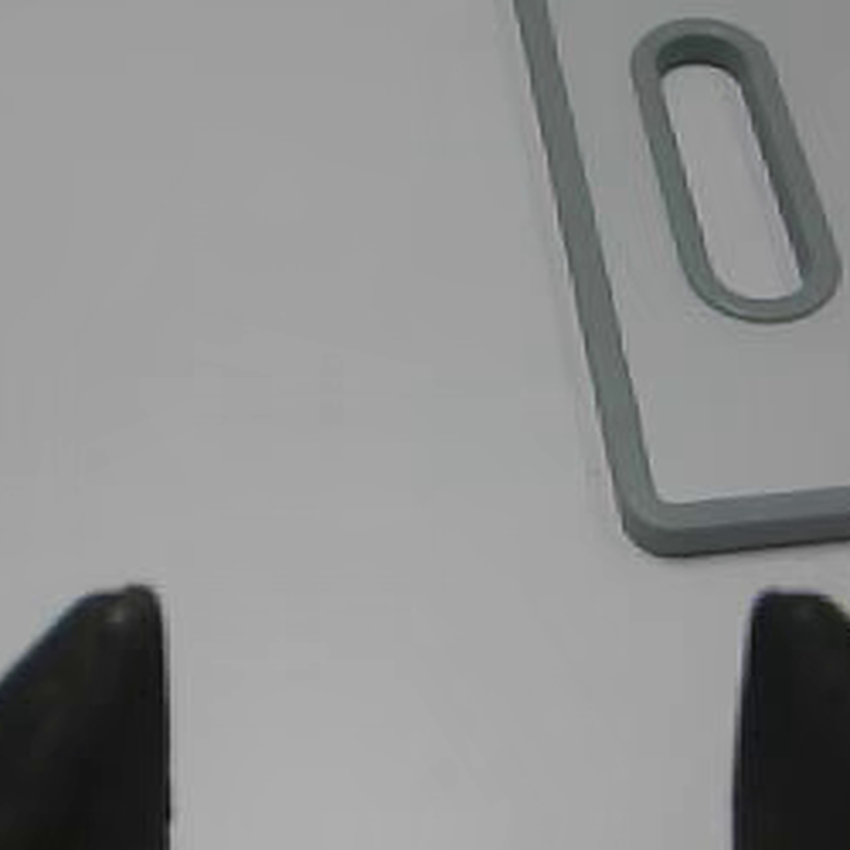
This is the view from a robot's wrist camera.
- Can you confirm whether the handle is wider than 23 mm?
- Yes.
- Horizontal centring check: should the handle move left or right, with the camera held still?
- Left.
